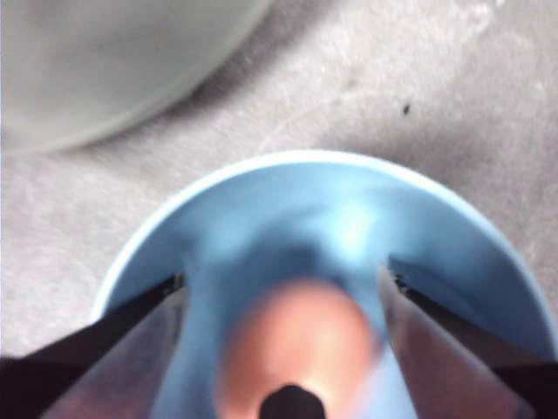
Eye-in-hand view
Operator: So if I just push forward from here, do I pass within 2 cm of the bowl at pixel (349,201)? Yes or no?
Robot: No
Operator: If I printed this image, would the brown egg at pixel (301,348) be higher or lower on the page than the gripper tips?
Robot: In the image, the brown egg at pixel (301,348) appears lower than the gripper tips.
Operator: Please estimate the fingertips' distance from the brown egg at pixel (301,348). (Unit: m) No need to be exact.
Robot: I'd put it at 0.02 m.
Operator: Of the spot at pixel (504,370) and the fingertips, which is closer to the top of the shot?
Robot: The fingertips are closer to the top edge than the spot at pixel (504,370).
